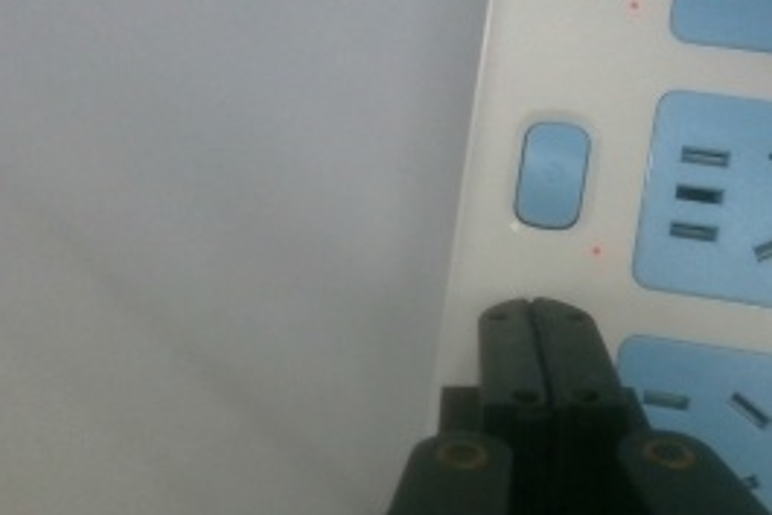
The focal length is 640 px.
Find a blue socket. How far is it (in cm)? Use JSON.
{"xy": [750, 202], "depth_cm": 10.7}
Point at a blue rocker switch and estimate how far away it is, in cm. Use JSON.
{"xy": [552, 176], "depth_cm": 11.1}
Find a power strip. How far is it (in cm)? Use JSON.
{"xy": [671, 178], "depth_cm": 10.8}
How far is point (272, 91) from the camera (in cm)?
14.3
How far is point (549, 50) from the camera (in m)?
0.110
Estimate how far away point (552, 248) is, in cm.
11.1
